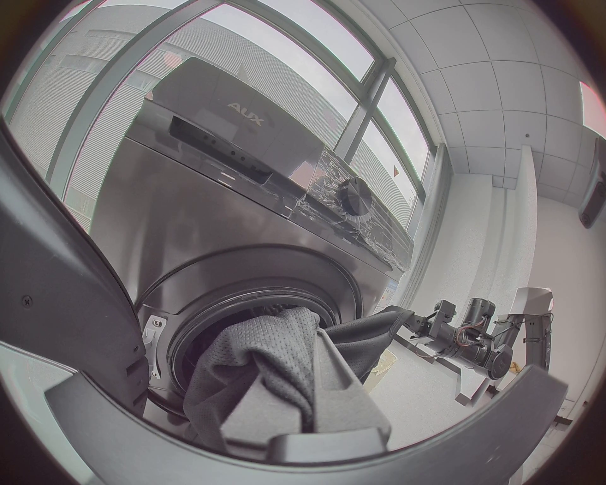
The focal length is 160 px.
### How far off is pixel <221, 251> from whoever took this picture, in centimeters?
17.3 cm

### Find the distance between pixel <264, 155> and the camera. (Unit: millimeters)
160 mm

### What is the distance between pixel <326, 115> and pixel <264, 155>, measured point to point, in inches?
47.7 in

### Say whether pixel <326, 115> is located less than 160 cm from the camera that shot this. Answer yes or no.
Yes

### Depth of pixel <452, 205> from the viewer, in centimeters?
193.0 cm

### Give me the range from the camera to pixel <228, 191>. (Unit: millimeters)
160 mm

